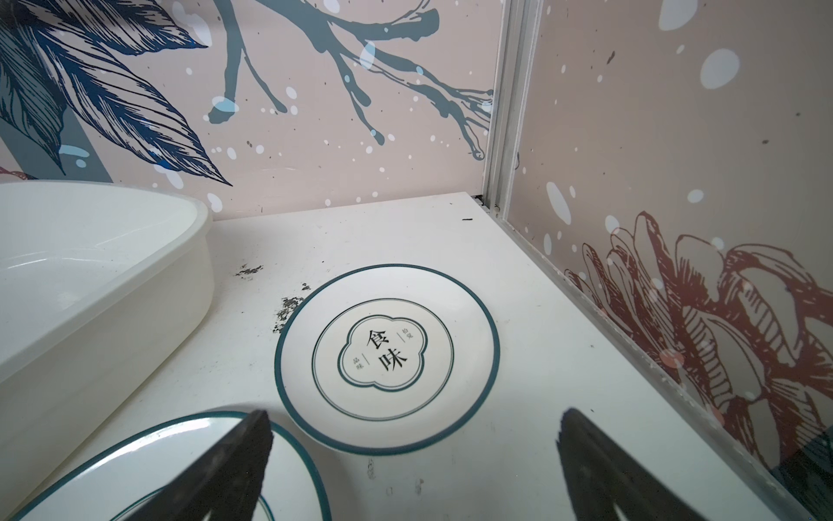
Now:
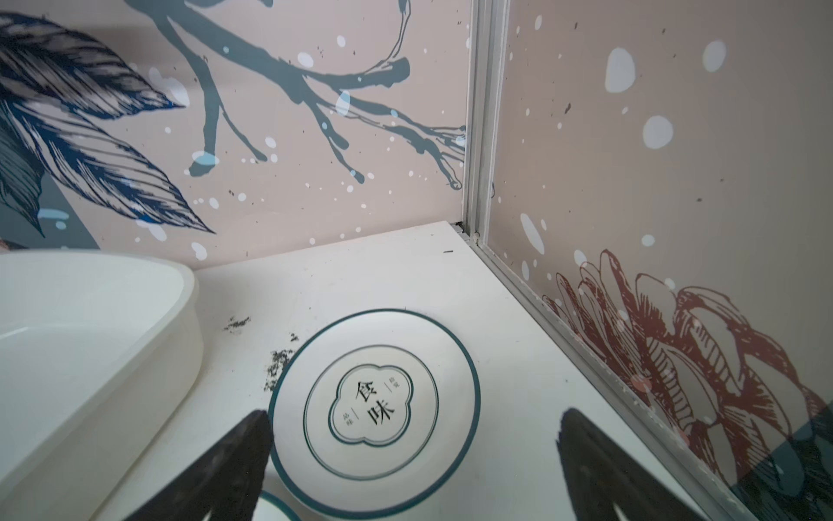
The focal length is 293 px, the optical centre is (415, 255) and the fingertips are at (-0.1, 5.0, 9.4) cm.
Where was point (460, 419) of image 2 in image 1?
[477, 373]
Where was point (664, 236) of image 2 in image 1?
[714, 191]
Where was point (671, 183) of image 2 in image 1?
[730, 128]
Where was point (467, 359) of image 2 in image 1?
[487, 316]
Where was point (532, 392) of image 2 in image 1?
[555, 354]
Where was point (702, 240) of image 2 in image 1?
[764, 190]
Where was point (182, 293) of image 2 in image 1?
[194, 222]
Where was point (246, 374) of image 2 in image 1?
[256, 316]
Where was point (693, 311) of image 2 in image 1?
[744, 272]
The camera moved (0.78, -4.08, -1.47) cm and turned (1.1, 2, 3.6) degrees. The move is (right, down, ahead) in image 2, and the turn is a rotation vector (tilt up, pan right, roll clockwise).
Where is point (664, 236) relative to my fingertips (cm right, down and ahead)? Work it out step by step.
In image 1: (714, 191)
Lens distortion: small
Corrected for the turn = (714, 191) rotated by (-1.1, -2, -3.6) degrees = (688, 181)
Shift in y = 181 - 236 = -55 px
Pixels from centre = 181 - 255 = -74 px
Depth = (focal length × move down - pixels from centre × move ahead) / shift = (293 × (-4.08) - (-74) × (-1.47)) / (-55) = (-1195.44 - 108.78) / (-55) = -1304.22 / (-55) = 23.7 cm
Right of the camera ≈ 20.2 cm
Down from the camera ≈ -1.4 cm
Offset = (right, down, depth) - fingertips = (20.2, -1.4, 23.7) - (-0.1, 5.0, 9.4) = (20.3, -6.4, 14.3) cm
Between the fingers? no
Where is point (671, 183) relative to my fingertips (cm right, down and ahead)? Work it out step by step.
In image 1: (730, 128)
Lens distortion: small
Corrected for the turn = (730, 128) rotated by (-1.1, -2, -3.6) degrees = (698, 121)
Shift in y = 121 - 183 = -62 px
Pixels from centre = 121 - 255 = -134 px
Depth = (focal length × move down - pixels from centre × move ahead) / shift = (293 × (-4.08) - (-134) × (-1.47)) / (-62) = (-1195.44 - 196.98) / (-62) = -1392.42 / (-62) = 22.5 cm
Right of the camera ≈ 19.8 cm
Down from the camera ≈ -5.2 cm
Offset = (right, down, depth) - fingertips = (19.8, -5.2, 22.5) - (-0.1, 5.0, 9.4) = (19.9, -10.2, 13.1) cm
Between the fingers? no
